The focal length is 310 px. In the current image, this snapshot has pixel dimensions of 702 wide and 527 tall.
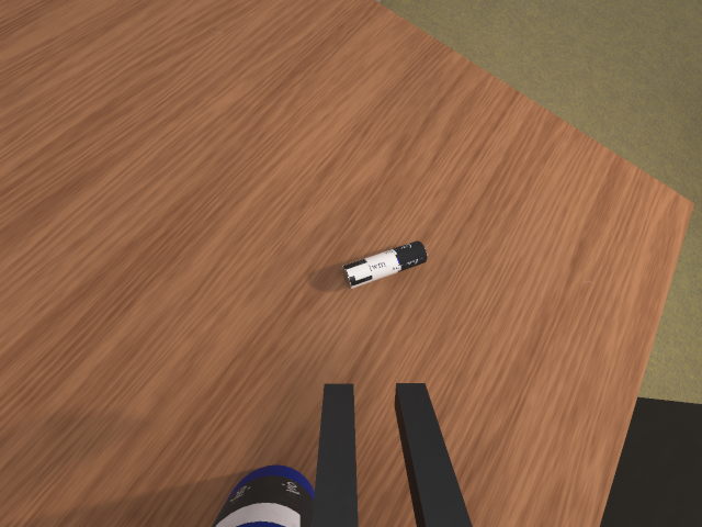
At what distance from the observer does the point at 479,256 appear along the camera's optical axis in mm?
202

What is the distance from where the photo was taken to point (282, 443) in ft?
0.510

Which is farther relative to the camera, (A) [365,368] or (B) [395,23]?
(B) [395,23]

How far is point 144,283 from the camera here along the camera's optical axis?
16.9 centimetres

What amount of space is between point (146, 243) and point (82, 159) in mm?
68

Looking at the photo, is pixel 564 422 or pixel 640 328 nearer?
pixel 564 422

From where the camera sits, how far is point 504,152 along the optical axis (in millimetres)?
232

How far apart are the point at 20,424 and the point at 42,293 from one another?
2.44 inches

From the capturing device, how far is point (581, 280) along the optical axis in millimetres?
208

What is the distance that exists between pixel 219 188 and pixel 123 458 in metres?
0.148

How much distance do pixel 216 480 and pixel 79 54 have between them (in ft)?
0.910

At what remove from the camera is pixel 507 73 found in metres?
1.301

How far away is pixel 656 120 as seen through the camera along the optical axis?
1341 millimetres

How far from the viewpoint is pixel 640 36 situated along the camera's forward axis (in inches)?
59.26

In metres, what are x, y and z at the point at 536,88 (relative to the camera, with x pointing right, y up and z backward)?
(0.785, 0.738, -1.298)

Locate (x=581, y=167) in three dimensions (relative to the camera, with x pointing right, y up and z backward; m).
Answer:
(0.178, 0.074, -0.238)

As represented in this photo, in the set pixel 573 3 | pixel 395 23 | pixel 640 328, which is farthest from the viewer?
pixel 573 3
